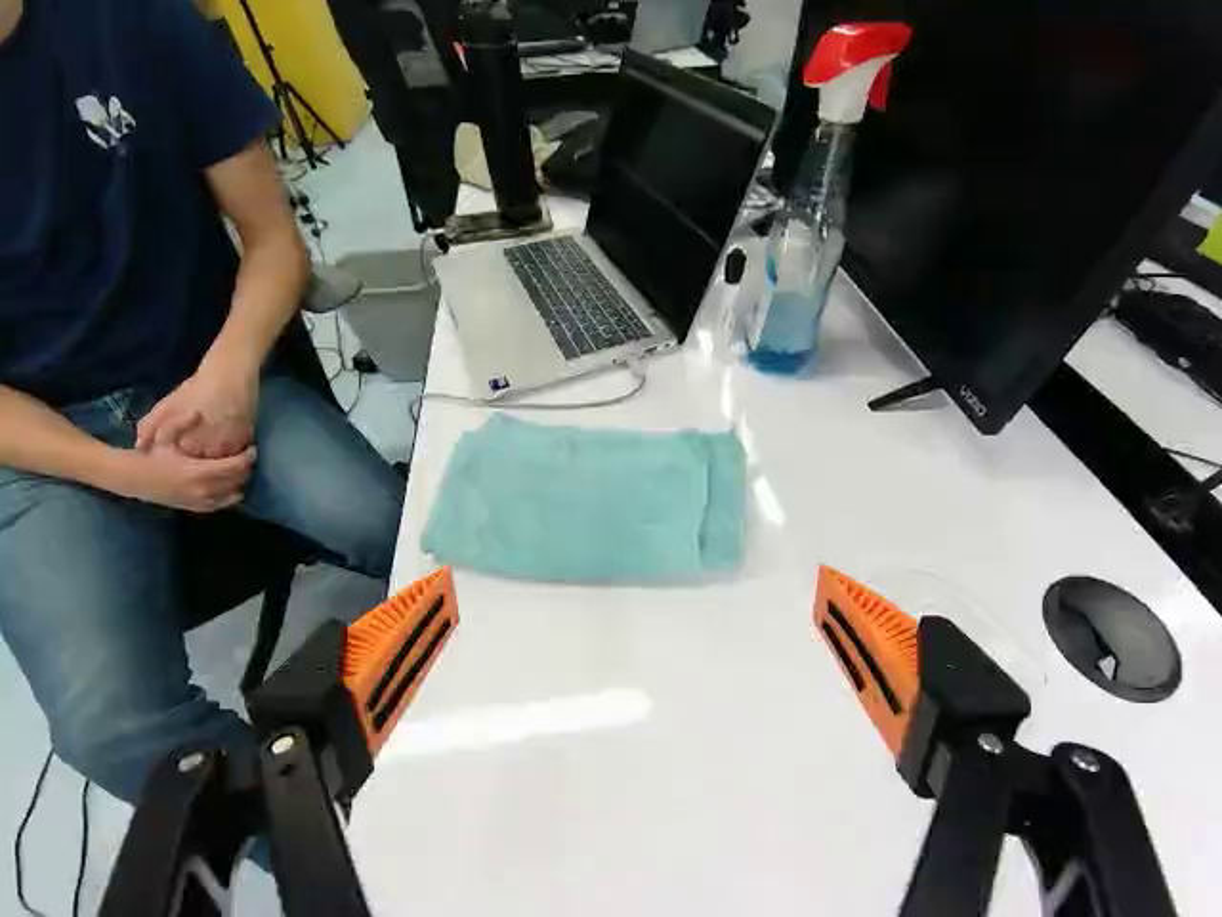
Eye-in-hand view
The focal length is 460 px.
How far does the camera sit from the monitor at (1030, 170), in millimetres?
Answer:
301 mm
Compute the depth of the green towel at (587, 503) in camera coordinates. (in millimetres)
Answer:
356 mm
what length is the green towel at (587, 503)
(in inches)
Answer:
9.6 in
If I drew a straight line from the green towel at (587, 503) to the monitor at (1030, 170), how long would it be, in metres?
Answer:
0.385 m
